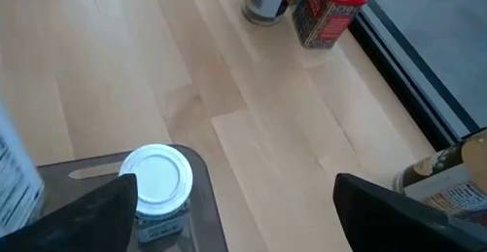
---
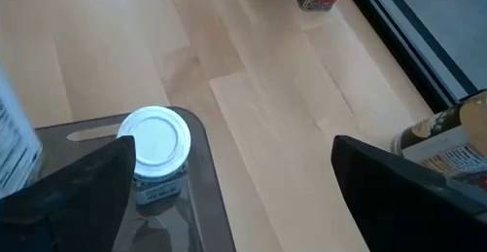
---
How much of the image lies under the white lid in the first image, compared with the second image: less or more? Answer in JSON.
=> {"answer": "less"}
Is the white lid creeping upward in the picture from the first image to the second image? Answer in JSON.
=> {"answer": "yes"}
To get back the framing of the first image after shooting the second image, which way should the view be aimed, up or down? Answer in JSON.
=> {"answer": "up"}
